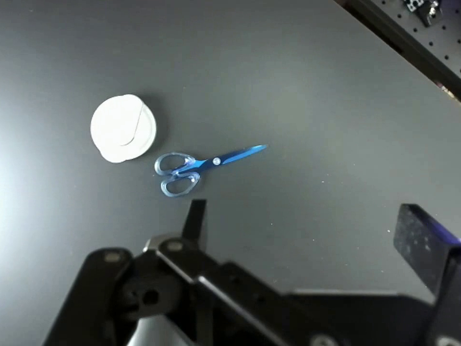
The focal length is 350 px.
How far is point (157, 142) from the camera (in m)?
0.50
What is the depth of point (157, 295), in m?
0.12
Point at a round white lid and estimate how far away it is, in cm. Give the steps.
Location: (123, 128)
Edge pixels: (93, 142), (152, 113)
Size in the image = √((152 − 93)² + (142 − 113)²) = 66 px
True size ≈ 8.9 cm
Depth = focal length × true size ÷ size in the image = 350 × 8.9 ÷ 66 = 47.2 cm
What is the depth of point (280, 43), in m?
0.50
